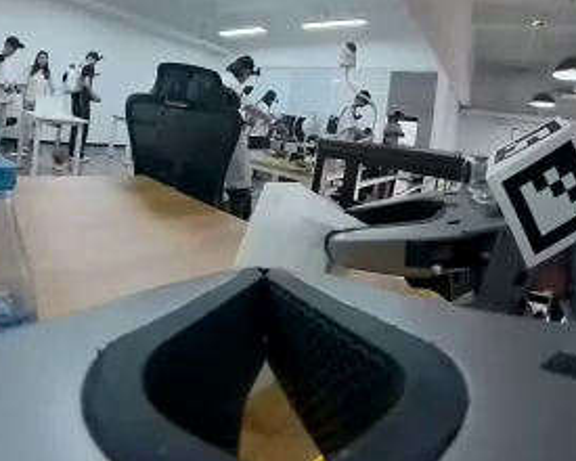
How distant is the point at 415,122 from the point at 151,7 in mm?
5396

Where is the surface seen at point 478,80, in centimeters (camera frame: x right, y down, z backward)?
(374.3, -259.0, -509.9)

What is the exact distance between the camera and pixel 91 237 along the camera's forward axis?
62.7 cm

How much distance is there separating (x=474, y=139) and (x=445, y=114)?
3.193 ft

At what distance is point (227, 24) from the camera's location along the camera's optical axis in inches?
202.69

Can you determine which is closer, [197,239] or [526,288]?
[526,288]

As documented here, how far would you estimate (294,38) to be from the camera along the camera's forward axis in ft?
15.88

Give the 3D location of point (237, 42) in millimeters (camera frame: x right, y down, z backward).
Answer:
(-960, -3524, -5221)

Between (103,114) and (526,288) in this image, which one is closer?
(526,288)

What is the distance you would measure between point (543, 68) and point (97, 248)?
7.24m

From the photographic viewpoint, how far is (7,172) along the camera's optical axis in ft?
0.66

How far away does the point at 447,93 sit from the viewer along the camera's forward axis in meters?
4.64

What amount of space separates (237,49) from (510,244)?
623.5cm

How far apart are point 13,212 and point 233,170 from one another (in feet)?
4.21

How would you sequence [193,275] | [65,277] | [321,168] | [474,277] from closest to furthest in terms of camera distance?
[474,277] < [65,277] < [193,275] < [321,168]

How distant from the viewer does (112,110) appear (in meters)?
5.17

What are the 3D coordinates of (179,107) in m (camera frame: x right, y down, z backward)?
(-0.438, -0.469, -1.144)

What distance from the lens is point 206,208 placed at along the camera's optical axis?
0.99m

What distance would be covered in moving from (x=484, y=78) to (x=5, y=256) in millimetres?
6863

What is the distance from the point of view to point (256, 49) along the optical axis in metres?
5.00

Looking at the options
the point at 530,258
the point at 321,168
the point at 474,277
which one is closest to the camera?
the point at 530,258

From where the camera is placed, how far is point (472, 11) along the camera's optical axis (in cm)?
398.3
